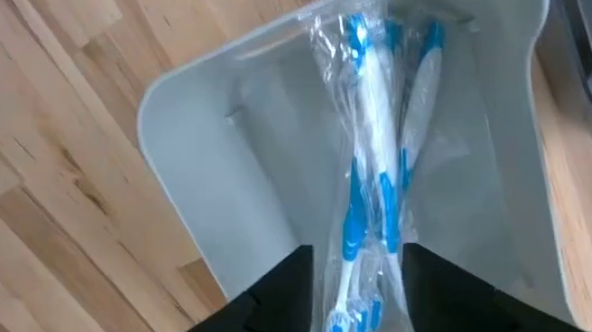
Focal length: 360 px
how do i move the hand so it points straight at the pale bin @ (212, 150), left/right and up/down
A rough figure will do.
left: 0.06 m, up: 0.02 m

How far ahead of the fingertips is the pale bin @ (212, 150), measured along the gripper's pointing direction? A rough figure will do.
0.07 m

